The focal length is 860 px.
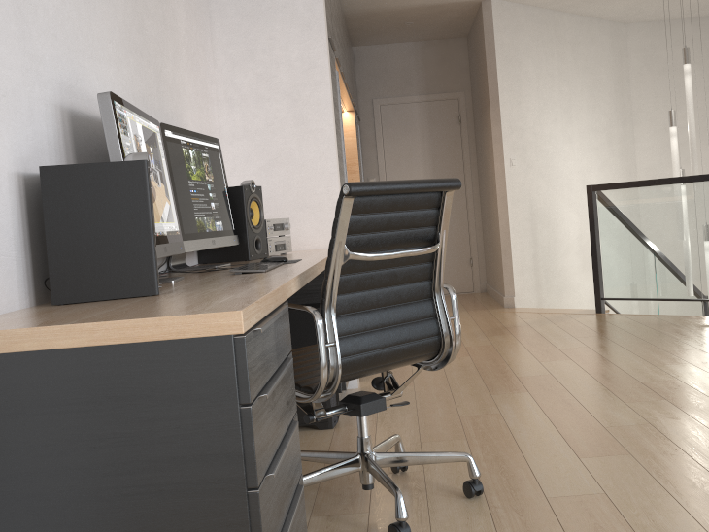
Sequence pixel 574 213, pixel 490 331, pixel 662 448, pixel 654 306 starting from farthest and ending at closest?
1. pixel 574 213
2. pixel 654 306
3. pixel 490 331
4. pixel 662 448

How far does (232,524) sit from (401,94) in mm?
7818

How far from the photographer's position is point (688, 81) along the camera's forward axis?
702 centimetres

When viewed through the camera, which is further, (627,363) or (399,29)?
(399,29)

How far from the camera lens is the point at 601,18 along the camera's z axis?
28.0ft

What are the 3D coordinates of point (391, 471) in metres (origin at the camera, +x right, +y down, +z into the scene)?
(0.13, 0.72, 3.04)

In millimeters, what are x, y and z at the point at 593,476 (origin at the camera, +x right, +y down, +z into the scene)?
(775, 680, 2782)

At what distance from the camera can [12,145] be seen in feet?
6.70

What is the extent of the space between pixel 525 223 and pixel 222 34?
3.91 m

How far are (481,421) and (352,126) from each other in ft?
15.3

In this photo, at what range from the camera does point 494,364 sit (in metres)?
4.90

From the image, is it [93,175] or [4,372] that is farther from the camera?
[93,175]

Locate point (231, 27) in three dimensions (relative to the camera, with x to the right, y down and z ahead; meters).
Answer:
(-0.64, -1.25, 4.50)

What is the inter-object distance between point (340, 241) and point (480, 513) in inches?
36.1

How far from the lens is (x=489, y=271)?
8.74 metres

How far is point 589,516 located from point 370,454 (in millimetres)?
668

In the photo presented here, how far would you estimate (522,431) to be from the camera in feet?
11.2

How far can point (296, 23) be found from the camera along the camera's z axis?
4482mm

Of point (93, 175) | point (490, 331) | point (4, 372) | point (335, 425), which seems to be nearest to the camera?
point (4, 372)

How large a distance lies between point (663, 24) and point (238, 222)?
674 centimetres

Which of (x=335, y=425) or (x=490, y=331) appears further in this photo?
(x=490, y=331)

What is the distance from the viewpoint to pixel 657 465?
111 inches

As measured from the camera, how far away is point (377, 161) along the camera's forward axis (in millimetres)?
9063
